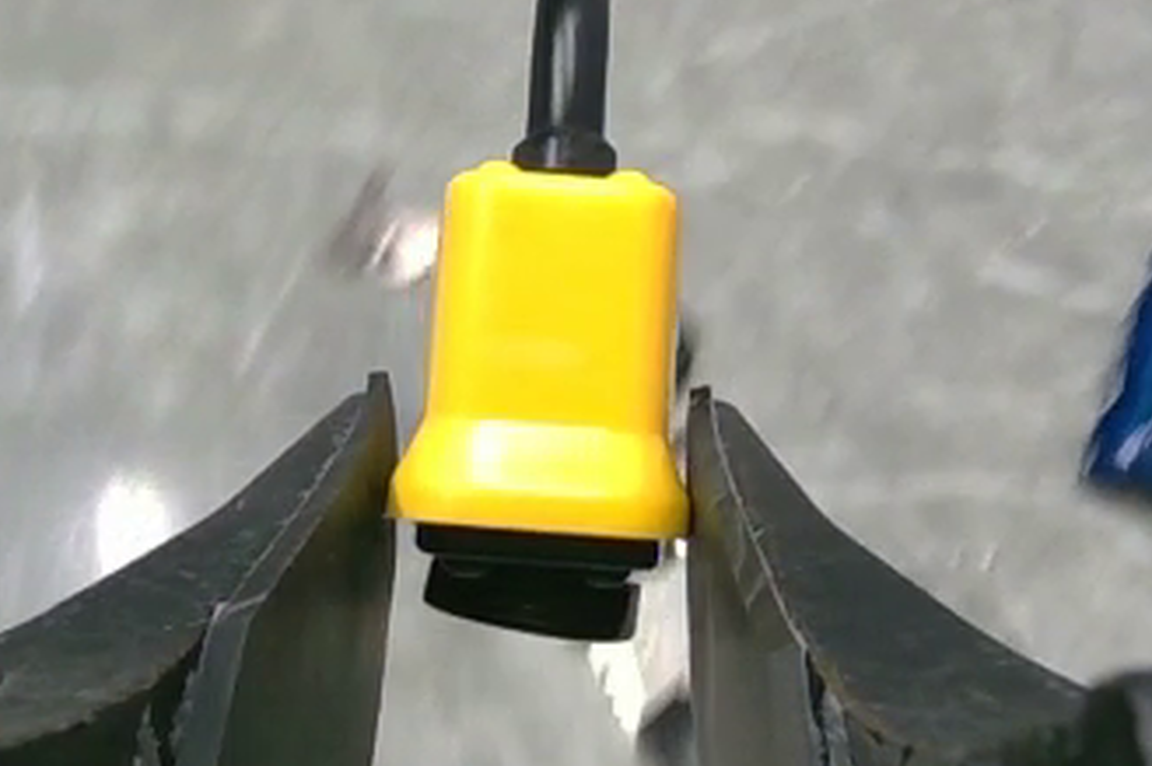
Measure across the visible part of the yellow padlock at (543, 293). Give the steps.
Actual size ≈ 2.3 cm
Edge pixels: (438, 274), (676, 317)
Size in the image = √((676 - 438)² + (317 - 274)²) = 242 px
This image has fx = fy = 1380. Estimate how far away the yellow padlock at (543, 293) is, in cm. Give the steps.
Depth = focal length · actual size / size in the image = 1380 · 2.3 / 242 = 13.1 cm
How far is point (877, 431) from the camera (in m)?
0.443
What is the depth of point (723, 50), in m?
0.522
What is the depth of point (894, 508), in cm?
42.9
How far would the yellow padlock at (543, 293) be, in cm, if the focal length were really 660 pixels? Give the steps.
Depth = focal length · actual size / size in the image = 660 · 2.3 / 242 = 6.3 cm
